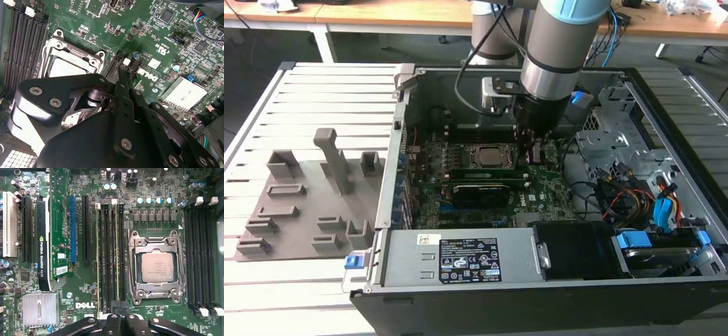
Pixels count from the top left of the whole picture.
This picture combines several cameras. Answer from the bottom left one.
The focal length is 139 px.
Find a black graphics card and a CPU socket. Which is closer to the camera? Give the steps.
Black graphics card: at (43, 244), depth ≈ 12.4 cm
CPU socket: at (157, 267), depth ≈ 18.8 cm
Compare the depths: 12.4 < 18.8
Closer: black graphics card
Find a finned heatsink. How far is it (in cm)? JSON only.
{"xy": [40, 308], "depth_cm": 18.1}
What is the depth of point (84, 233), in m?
0.189
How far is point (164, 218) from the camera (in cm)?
19.1
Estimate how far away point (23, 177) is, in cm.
19.4
